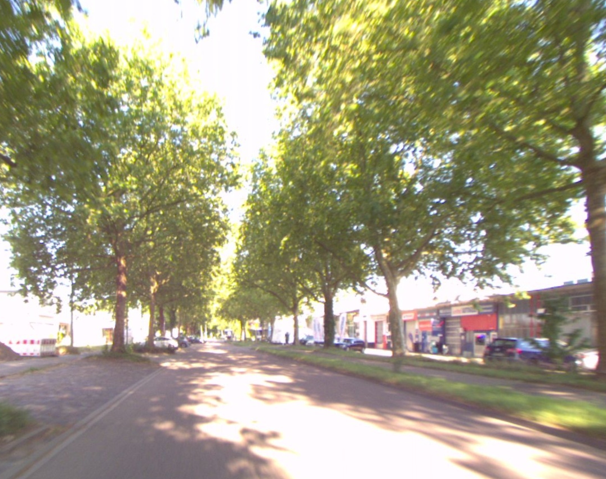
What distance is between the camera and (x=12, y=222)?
22556mm

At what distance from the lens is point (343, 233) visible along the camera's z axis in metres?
31.3

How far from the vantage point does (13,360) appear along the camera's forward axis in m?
22.1

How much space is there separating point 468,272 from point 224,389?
23843 mm

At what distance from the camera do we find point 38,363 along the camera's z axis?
2132cm

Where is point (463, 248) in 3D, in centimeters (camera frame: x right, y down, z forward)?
(901, 84, 3334)

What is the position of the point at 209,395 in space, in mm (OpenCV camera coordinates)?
(-2516, 4085, 12895)

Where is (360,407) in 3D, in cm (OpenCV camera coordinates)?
(105, 328, 996)

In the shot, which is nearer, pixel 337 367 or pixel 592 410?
pixel 592 410

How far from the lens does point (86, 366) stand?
21.7 m

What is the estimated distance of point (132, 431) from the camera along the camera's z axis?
7.99 metres

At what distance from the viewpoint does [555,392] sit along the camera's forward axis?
1063cm

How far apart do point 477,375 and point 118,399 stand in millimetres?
10517

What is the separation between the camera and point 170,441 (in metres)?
7.30

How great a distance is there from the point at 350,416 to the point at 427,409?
2035 millimetres

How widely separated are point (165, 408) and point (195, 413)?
2254 mm

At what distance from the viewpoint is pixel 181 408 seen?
10.8 m

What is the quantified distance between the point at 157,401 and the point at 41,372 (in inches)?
355

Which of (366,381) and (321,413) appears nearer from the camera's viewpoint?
(321,413)

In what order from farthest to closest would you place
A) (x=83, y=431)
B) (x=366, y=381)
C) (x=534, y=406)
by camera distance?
(x=366, y=381), (x=534, y=406), (x=83, y=431)

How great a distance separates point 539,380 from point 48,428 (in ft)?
39.4

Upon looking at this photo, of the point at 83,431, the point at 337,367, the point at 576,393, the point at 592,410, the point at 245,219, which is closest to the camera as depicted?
the point at 83,431

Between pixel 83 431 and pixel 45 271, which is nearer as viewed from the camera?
pixel 83 431
